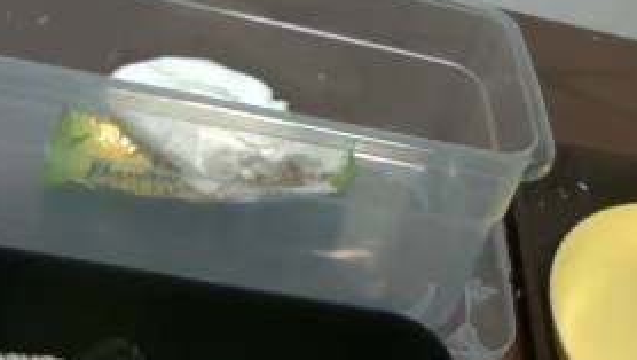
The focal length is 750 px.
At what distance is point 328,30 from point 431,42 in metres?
0.049

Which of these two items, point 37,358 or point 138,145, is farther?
point 37,358

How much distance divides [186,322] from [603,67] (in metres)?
0.400

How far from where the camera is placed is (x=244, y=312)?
0.266 metres

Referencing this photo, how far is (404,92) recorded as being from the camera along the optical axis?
373 mm

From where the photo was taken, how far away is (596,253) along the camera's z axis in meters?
0.356

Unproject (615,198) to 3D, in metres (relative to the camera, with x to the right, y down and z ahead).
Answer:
(0.169, 0.012, 0.404)

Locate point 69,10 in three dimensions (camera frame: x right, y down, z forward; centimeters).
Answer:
(-11.0, -7.8, 36.0)

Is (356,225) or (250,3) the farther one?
(250,3)

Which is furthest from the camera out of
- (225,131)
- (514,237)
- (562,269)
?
(514,237)

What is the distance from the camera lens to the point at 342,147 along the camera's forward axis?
0.245m

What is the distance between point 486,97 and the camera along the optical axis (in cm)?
33.1

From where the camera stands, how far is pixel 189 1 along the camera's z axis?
0.353 m

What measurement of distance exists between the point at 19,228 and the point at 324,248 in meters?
0.101

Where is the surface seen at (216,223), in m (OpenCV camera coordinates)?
(-0.033, 0.014, 0.270)

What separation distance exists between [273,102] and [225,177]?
111mm

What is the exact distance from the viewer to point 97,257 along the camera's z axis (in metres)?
0.284

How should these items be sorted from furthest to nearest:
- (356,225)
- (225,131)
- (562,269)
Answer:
1. (562,269)
2. (356,225)
3. (225,131)

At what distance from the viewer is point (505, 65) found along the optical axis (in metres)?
0.316

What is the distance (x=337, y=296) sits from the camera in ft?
0.960

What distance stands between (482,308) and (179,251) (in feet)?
0.425

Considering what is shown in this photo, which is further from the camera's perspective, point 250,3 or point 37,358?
point 250,3
